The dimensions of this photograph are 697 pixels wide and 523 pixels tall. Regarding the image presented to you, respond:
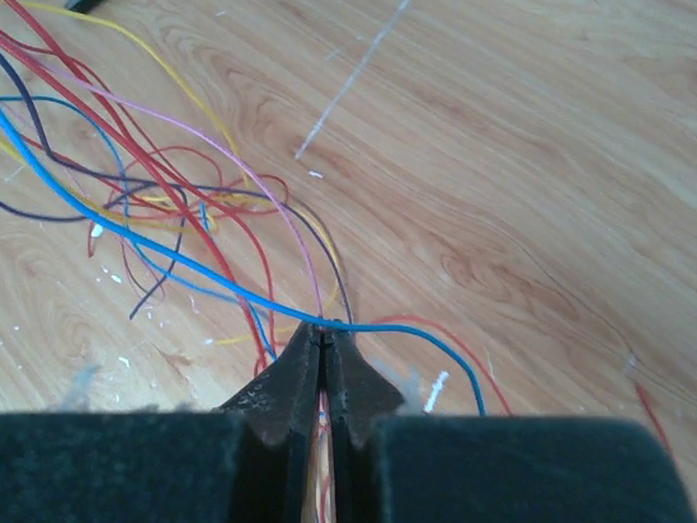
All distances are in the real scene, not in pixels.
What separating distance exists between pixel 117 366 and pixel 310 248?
5.74 inches

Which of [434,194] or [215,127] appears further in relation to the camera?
[215,127]

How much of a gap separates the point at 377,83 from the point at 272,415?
304 mm

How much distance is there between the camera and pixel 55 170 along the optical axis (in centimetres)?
36.2

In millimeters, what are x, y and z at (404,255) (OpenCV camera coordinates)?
(34, -3, 304)

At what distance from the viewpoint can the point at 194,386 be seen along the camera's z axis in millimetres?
299

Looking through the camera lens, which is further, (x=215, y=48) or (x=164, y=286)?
(x=215, y=48)

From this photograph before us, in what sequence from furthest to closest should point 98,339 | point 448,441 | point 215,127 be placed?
point 215,127, point 98,339, point 448,441

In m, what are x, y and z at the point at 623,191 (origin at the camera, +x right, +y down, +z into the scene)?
(0.162, -0.041, 0.296)

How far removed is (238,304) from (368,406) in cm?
23.9

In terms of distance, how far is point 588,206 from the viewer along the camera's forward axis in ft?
0.973

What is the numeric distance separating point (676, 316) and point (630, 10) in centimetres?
20.2

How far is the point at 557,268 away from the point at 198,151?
248 mm

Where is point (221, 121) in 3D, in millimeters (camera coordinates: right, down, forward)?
(-92, -101, 352)

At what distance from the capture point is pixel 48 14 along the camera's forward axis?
410 mm

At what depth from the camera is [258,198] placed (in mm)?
329

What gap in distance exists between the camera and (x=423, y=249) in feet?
0.995

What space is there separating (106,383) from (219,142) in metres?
0.179

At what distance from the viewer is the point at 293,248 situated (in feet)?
1.036

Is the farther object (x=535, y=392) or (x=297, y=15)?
(x=297, y=15)

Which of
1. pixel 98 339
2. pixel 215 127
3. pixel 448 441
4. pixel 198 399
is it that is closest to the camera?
pixel 448 441

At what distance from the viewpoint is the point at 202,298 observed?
314mm

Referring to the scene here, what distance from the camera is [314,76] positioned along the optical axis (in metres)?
0.351
